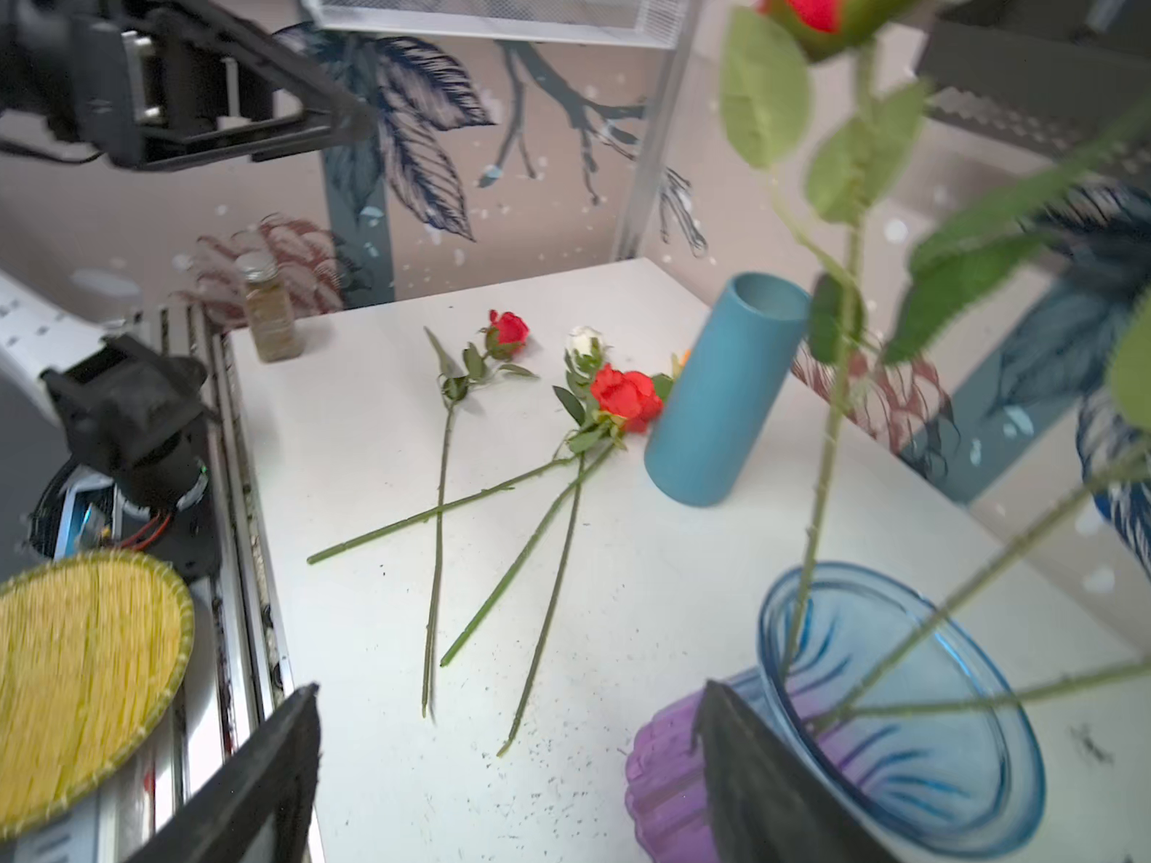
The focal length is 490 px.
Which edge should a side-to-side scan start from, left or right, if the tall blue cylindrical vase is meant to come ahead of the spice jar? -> right
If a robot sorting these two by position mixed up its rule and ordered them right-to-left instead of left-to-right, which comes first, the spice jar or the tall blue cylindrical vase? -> the tall blue cylindrical vase
